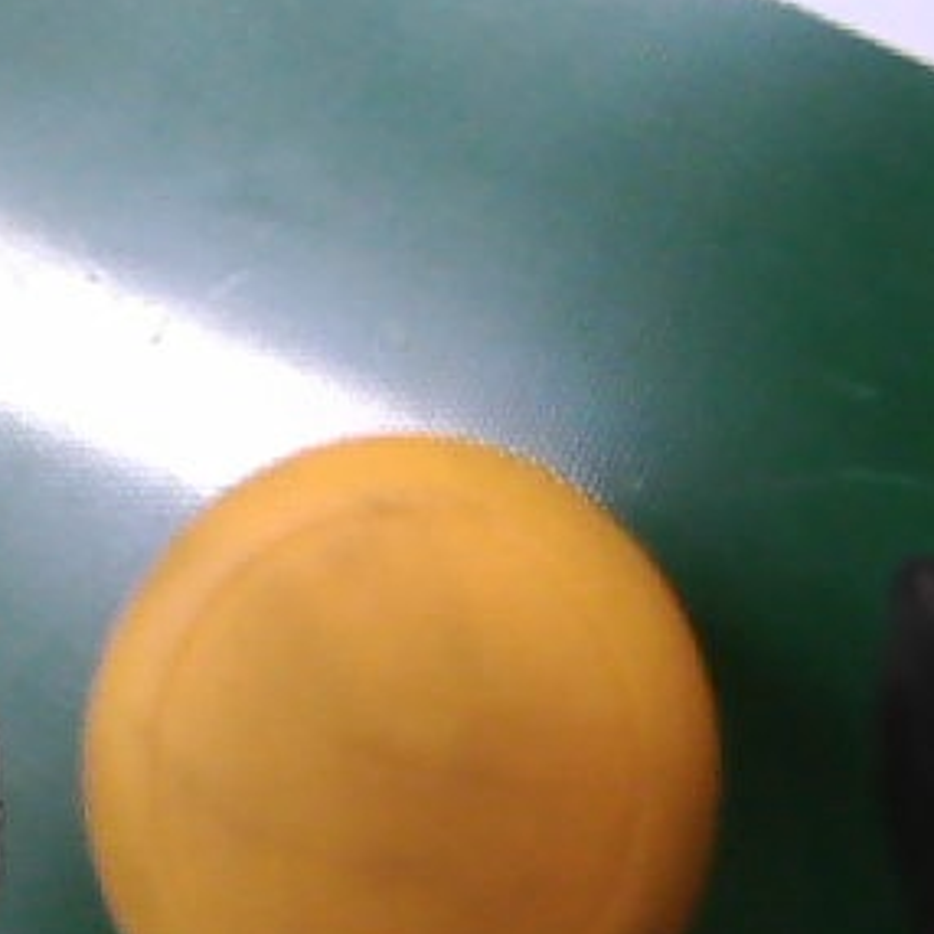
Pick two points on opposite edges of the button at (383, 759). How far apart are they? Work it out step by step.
True size: about 4.4 cm
Edges: (86, 759), (720, 759)
Size in the image = 720 - 86 = 634 px
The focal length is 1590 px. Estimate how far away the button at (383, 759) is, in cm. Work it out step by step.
Distance from the camera = focal length * true size / size in the image = 1590 * 4.4 / 634 = 11.0 cm
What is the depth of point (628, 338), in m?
0.169
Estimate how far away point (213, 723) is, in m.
0.108
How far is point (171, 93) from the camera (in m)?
0.175
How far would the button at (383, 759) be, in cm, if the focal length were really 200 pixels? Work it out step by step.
Distance from the camera = focal length * true size / size in the image = 200 * 4.4 / 634 = 1.4 cm
